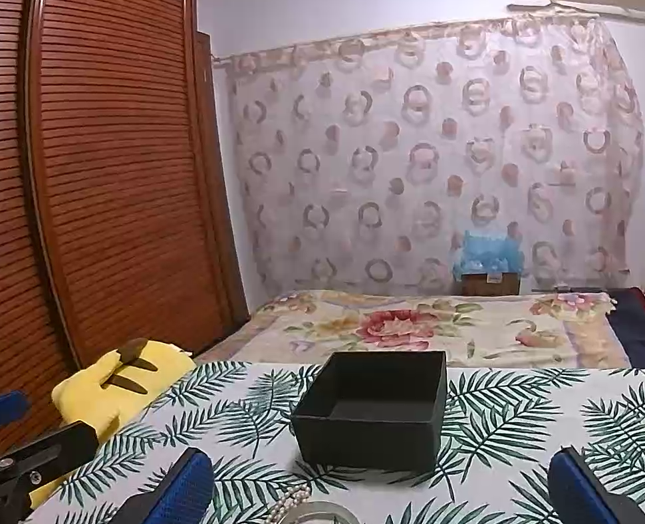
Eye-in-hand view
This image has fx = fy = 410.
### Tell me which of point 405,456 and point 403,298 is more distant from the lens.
point 403,298

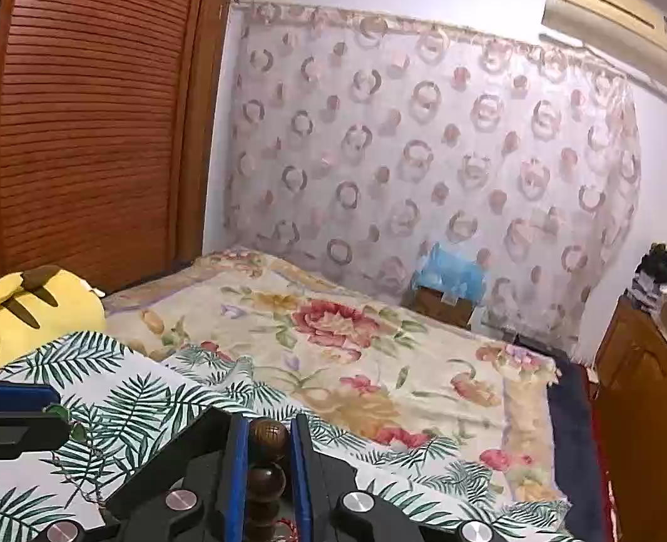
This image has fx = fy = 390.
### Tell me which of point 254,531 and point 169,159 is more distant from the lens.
point 169,159

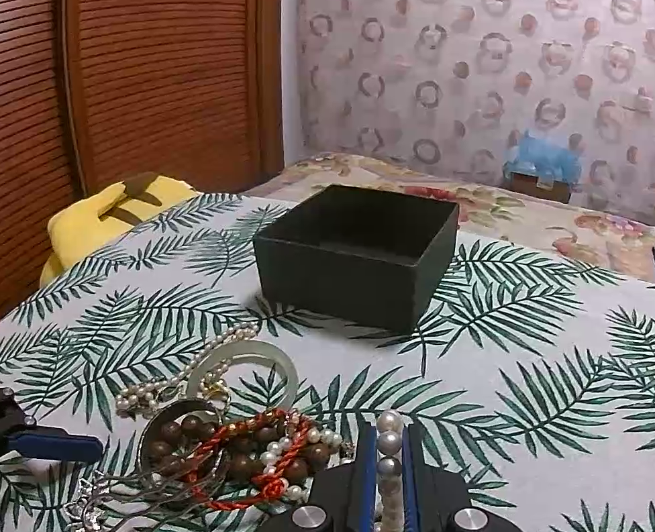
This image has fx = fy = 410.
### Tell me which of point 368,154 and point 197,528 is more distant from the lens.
point 368,154

